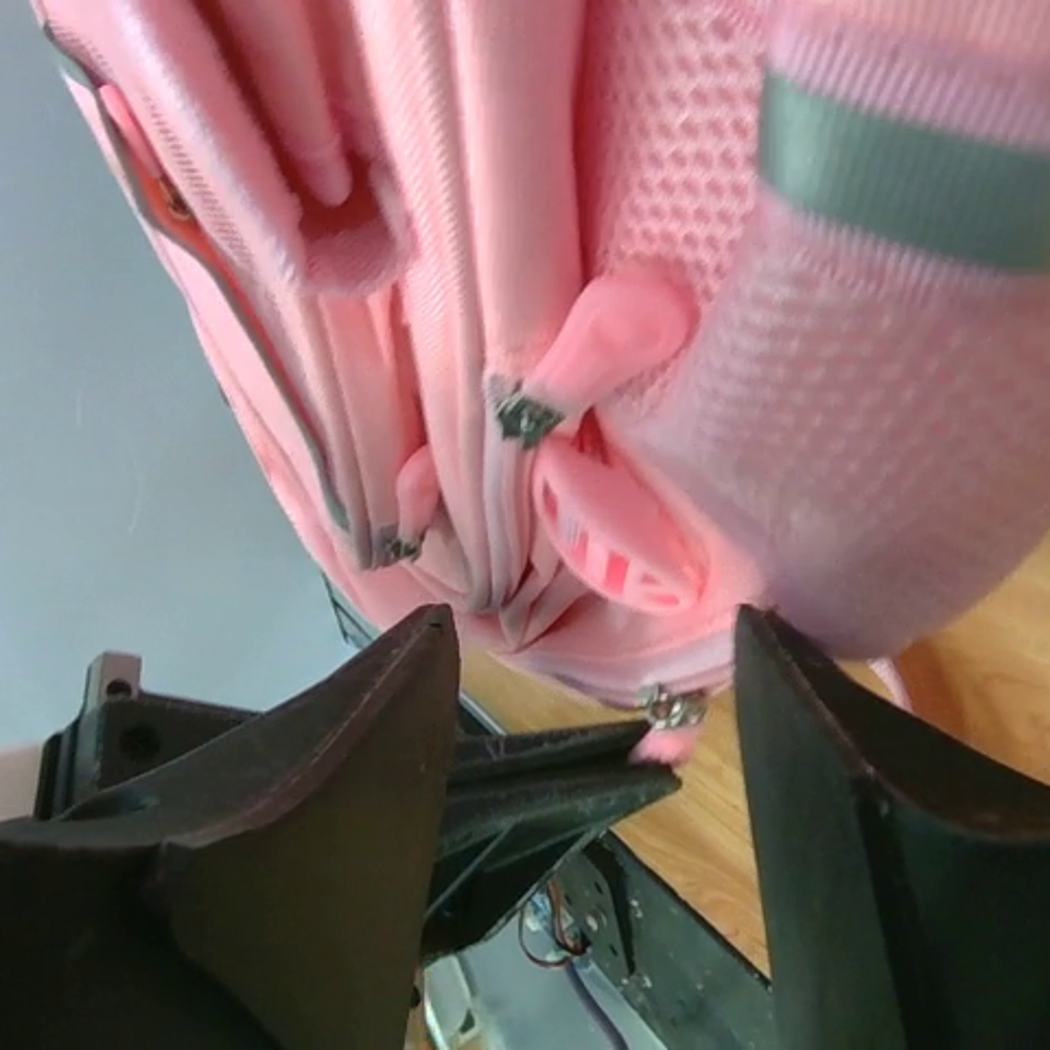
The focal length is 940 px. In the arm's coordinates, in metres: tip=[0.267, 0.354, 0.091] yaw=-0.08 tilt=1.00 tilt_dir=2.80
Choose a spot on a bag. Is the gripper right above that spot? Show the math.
Bag: at (672, 195)
Going straight down, the gripper lands at: (672, 580)
Error right in the image: about 0.004 m
Error up in the image: about 0.068 m
Image right, in the arm's axes = (cos(yaw), sin(yaw)) = (cos(-0.08), sin(-0.08)) = (0.997, -0.080)
Image up, in the arm's axes = (-sin(yaw), cos(yaw)) = (0.080, 0.997)
Move = error right * image right + error up * image up = 0.004 * (0.997, -0.080) + 0.068 * (0.080, 0.997) = (0.009, 0.067) m
New position = tip + move = (0.267, 0.354) + (0.009, 0.067) = (0.276, 0.421) m
Distance to move = sqrt(0.009^2 + 0.067^2) = 0.068 m
Lined up (within 0.02 m)? 0.068 >= 0.02, so no
